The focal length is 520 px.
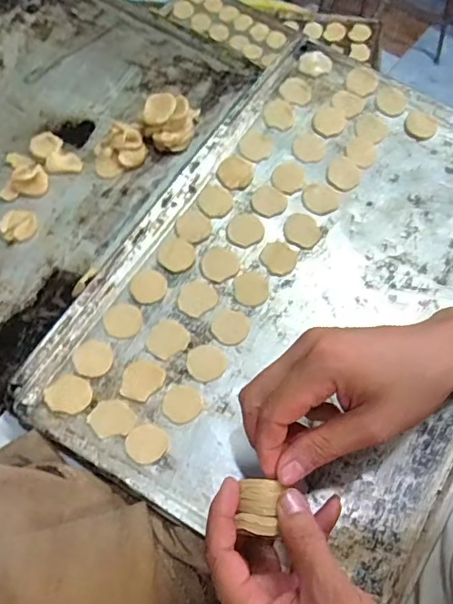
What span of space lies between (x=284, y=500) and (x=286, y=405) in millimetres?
63

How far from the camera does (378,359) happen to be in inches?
11.04

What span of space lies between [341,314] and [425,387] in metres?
0.167

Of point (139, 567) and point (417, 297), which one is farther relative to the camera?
point (417, 297)

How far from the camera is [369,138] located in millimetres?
532

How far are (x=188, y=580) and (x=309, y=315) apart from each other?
0.235 meters

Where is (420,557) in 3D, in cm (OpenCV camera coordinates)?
(14.0, 18.3, 33.5)

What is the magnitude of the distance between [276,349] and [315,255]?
9.9cm

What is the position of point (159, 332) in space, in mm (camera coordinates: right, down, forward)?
(-55, 30, 439)

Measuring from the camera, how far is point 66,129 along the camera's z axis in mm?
576

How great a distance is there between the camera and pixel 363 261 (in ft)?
1.550

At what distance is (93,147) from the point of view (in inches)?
22.00

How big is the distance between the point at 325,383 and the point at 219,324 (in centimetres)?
17.5

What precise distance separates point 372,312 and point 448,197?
0.139 m

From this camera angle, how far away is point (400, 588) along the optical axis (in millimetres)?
326

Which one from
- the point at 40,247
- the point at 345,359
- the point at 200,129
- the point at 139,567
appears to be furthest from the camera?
the point at 200,129

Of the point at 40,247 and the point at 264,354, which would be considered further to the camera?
the point at 40,247

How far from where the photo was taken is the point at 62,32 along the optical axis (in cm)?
63.3

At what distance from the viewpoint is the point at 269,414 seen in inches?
11.39

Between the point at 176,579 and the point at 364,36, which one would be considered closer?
the point at 176,579

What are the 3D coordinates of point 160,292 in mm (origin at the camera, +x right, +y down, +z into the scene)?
(-54, -3, 456)

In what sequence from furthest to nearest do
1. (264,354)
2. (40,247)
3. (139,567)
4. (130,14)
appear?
(130,14) → (40,247) → (264,354) → (139,567)

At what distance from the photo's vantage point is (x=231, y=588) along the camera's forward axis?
0.259 metres
